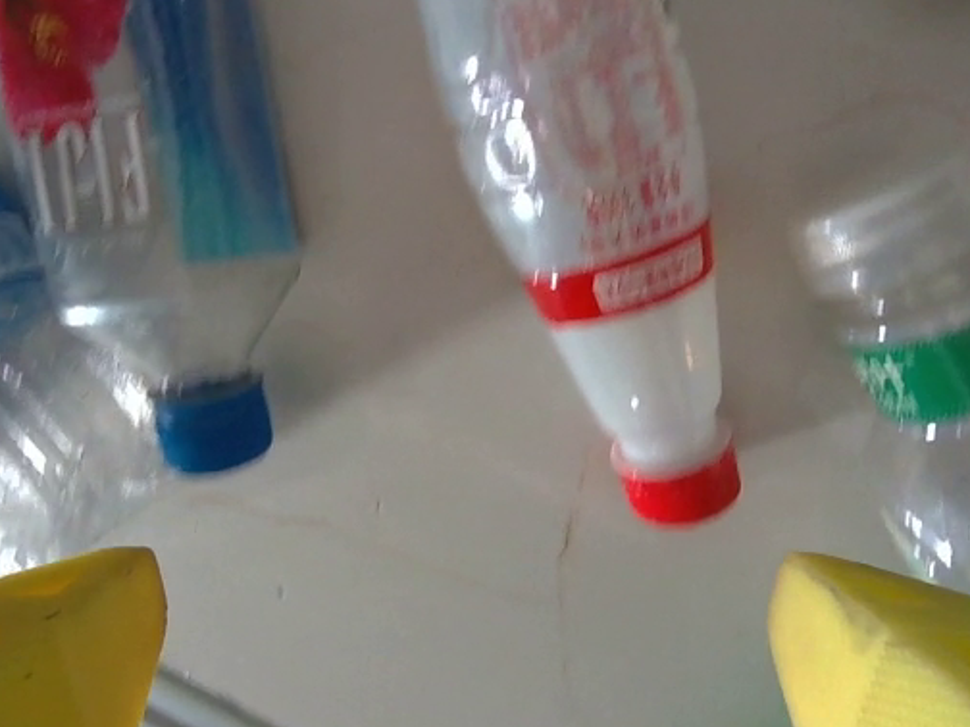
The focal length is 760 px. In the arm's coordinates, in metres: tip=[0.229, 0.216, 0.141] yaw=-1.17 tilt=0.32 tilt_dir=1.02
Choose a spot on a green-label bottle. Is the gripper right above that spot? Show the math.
Green-label bottle: at (942, 377)
Going straight down, the gripper lands at: (550, 346)
Error right in the picture ≈ 0.083 m
Error up in the picture ≈ 0.009 m (measured parallel to the ground, though from here the point appears below the landing spot)
Picture right, in the arm's axes = (cos(yaw), sin(yaw)) = (cos(-1.17), sin(-1.17)) = (0.390, -0.921)
Picture up, in the arm's axes = (-sin(yaw), cos(yaw)) = (0.921, 0.390)
Move = error right × picture right + error up × picture up = 0.083 × (0.390, -0.921) + 0.009 × (0.921, 0.390) = (0.041, -0.073) m
New position = tip + move = (0.229, 0.216) + (0.041, -0.073) = (0.270, 0.143) m
Distance to move = √(0.041² + (-0.073)²) = 0.084 m
Lined up (within 0.02 m)? 0.084 ≥ 0.02, so no
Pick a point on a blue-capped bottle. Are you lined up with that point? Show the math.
Blue-capped bottle: at (135, 183)
Going straight down, the gripper lands at: (550, 346)
Error right in the picture ≈ -0.091 m
Error up in the picture ≈ 0.047 m
Picture right, in the arm's axes = (cos(yaw), sin(yaw)) = (cos(-1.17), sin(-1.17)) = (0.390, -0.921)
Picture up, in the arm's axes = (-sin(yaw), cos(yaw)) = (0.921, 0.390)
Move = error right × picture right + error up × picture up = -0.091 × (0.390, -0.921) + 0.047 × (0.921, 0.390) = (0.008, 0.102) m
New position = tip + move = (0.229, 0.216) + (0.008, 0.102) = (0.237, 0.318) m
Distance to move = √(0.008² + 0.102²) = 0.102 m
Lined up (within 0.02 m)? 0.102 ≥ 0.02, so no
